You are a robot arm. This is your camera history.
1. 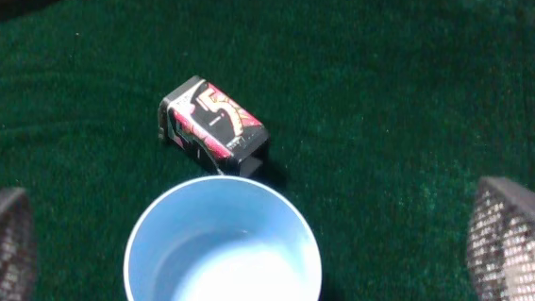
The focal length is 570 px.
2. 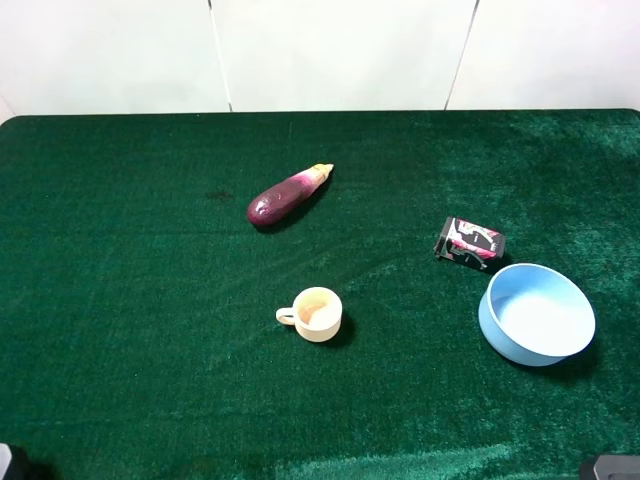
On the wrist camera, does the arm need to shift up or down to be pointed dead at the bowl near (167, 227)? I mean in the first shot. down
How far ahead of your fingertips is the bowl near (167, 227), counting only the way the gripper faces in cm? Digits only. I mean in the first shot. 19.6
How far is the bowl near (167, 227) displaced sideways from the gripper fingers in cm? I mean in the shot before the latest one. left: 4.4
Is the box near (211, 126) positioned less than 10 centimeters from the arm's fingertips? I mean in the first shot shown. No
